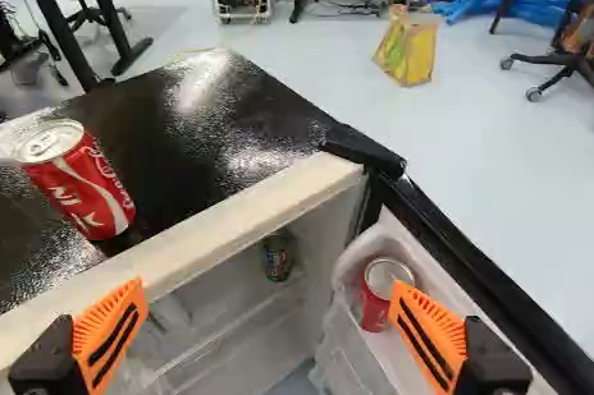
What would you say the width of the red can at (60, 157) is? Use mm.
58 millimetres or so.

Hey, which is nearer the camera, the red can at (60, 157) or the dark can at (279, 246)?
It looks like the red can is nearer.

